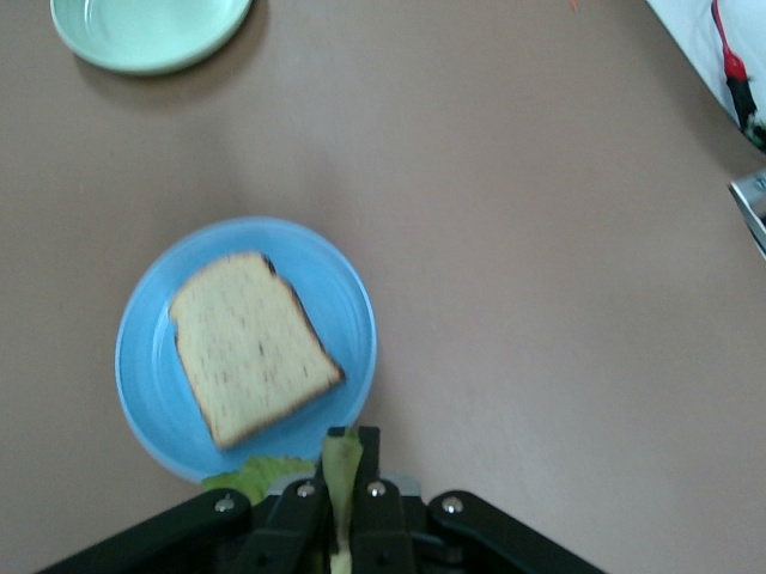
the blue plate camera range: 35 centimetres.
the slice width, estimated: 10 centimetres.
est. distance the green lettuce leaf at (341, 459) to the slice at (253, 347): 23 centimetres.
